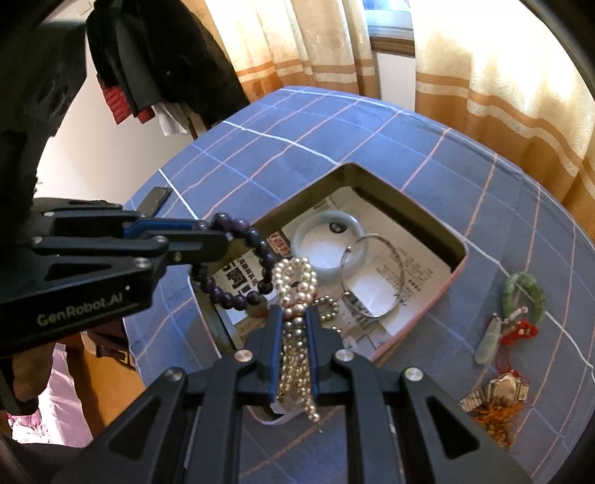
point (259, 94) camera range ... 0.901 metres
point (200, 204) depth estimate ... 0.311 metres
estimated 3D distance, point (200, 204) to point (177, 91) ... 0.775 metres
front-most of point (144, 195), point (420, 289) ... Point (420, 289)
point (277, 273) z-depth ... 0.135 metres
